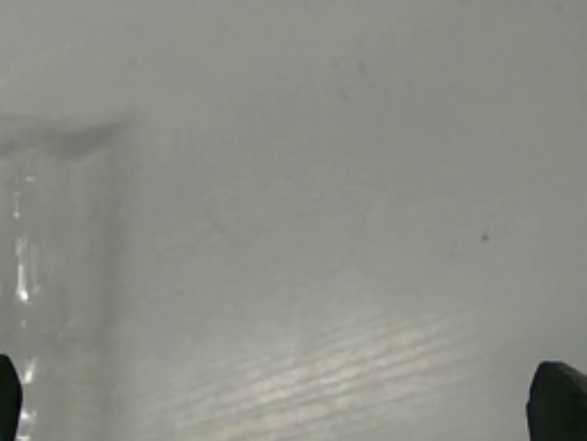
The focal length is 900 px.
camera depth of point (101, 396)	0.393 m.
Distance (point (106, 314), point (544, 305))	0.188 m.
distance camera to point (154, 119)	0.401 m.
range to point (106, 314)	0.397 m.
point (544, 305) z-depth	0.334 m.
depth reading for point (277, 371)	0.366 m.
